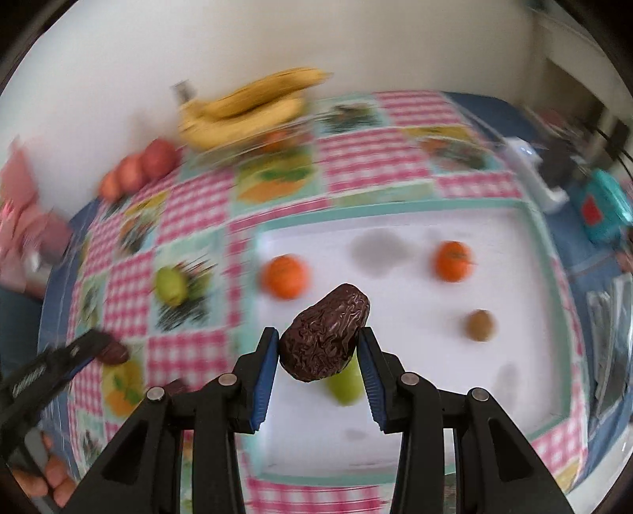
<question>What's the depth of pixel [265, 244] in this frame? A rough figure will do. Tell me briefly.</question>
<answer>The z-distance from the camera to pixel [265, 244] is 24 centimeters.</answer>
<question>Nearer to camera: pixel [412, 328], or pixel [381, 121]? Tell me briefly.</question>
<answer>From the camera's viewpoint, the closer of pixel [412, 328] and pixel [381, 121] is pixel [412, 328].</answer>
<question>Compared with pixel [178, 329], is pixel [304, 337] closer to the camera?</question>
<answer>Yes.</answer>
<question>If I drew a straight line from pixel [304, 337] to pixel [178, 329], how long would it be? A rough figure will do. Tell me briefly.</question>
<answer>The vector from pixel [304, 337] to pixel [178, 329] has a length of 20 centimeters.</answer>
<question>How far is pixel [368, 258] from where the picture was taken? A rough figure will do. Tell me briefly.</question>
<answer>The distance from the camera to pixel [368, 258] is 22 centimeters.</answer>
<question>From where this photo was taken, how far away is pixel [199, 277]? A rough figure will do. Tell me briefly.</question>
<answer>The camera is separated from pixel [199, 277] by 26 centimeters.</answer>
